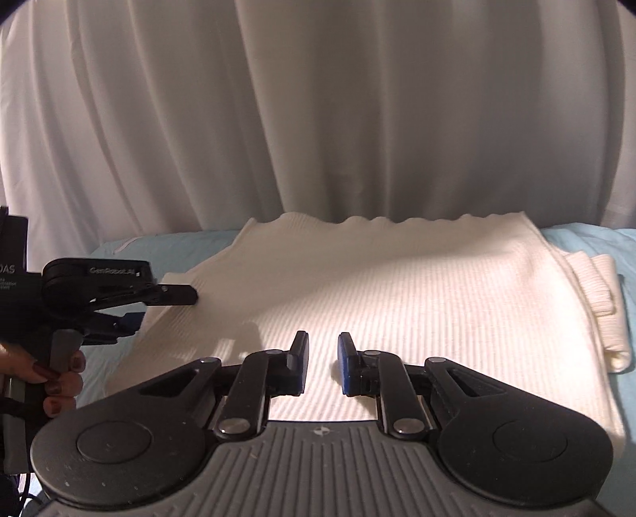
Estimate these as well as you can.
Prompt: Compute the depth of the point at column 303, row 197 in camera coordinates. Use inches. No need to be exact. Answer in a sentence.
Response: The point at column 303, row 197 is at a depth of 17 inches.

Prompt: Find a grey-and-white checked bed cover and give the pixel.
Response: There isn't a grey-and-white checked bed cover in this view.

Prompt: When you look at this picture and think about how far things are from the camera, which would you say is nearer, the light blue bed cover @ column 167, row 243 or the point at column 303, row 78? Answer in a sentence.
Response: The nearer to the camera, of the light blue bed cover @ column 167, row 243 and the point at column 303, row 78, is the point at column 303, row 78.

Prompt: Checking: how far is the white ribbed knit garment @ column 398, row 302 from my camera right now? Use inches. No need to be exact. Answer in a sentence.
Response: In this image, the depth of the white ribbed knit garment @ column 398, row 302 is roughly 8 inches.

